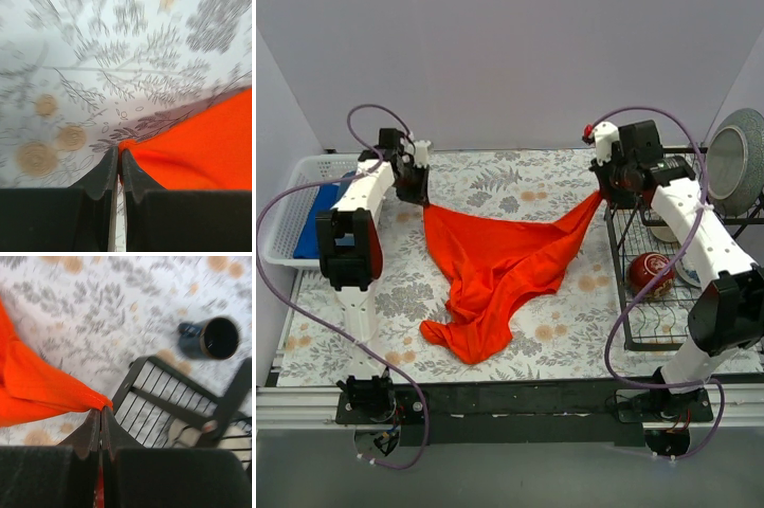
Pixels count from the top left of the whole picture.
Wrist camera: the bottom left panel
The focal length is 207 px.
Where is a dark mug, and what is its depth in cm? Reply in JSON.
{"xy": [211, 338], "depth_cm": 34.5}
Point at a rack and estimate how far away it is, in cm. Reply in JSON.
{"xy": [155, 398], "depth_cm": 20.9}
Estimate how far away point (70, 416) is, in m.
0.357
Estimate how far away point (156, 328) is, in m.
0.362
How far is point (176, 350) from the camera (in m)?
0.371
